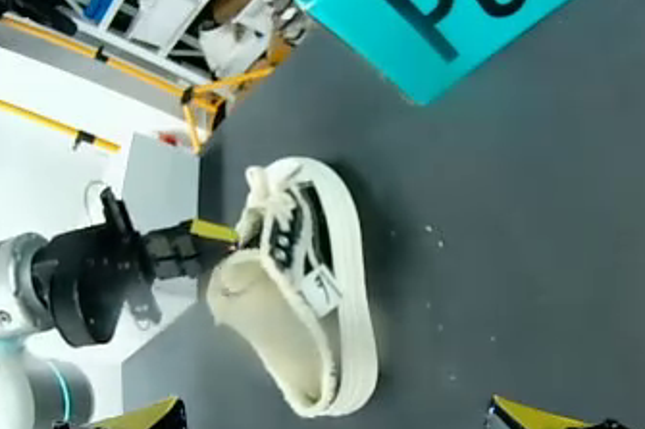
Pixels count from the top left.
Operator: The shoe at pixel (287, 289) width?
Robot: My estimate is 138 millimeters.
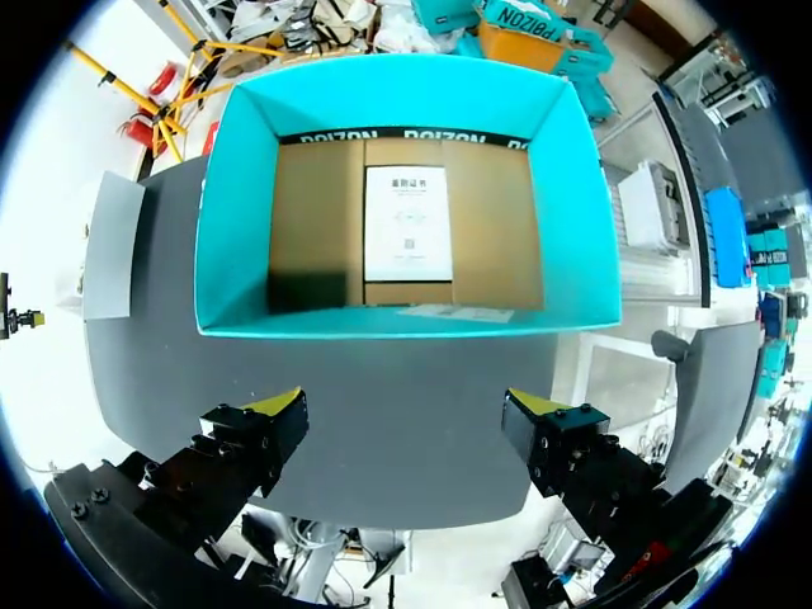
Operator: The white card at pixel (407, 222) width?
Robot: My estimate is 111 millimeters.
